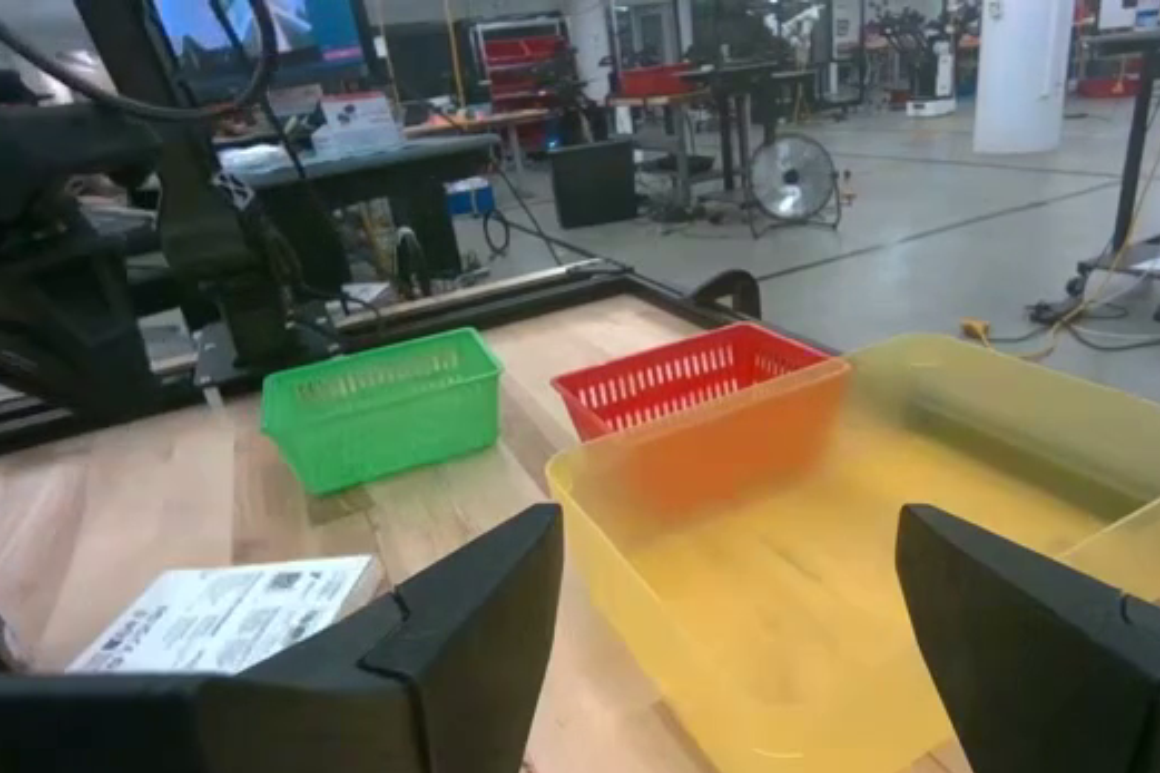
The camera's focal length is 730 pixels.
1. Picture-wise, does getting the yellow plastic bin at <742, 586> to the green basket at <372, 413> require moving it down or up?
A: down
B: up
B
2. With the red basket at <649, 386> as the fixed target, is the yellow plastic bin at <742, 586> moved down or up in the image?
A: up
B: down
A
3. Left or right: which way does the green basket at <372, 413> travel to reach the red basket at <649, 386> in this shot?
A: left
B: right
B
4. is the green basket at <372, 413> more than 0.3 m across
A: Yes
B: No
B
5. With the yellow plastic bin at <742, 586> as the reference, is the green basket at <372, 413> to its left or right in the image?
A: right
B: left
B
